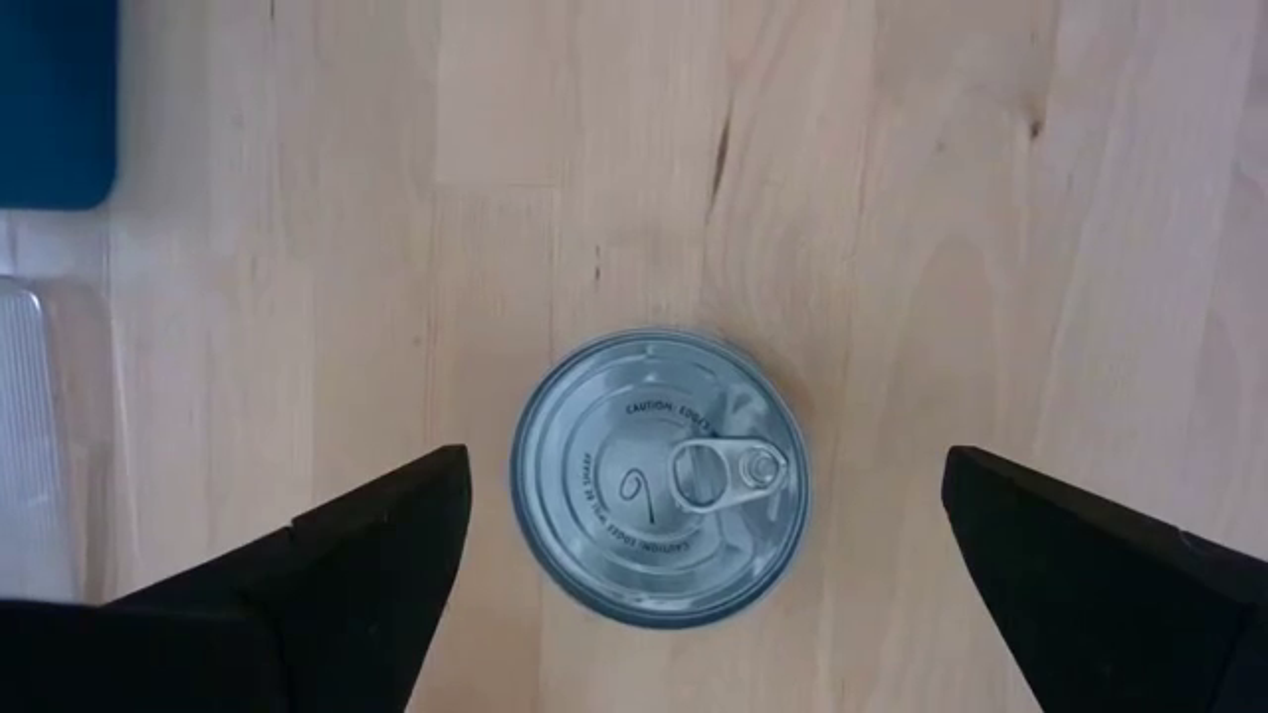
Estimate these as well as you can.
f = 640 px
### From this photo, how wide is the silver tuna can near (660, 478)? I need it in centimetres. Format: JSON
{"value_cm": 8.1}

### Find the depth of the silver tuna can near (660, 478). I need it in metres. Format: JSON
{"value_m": 0.173}

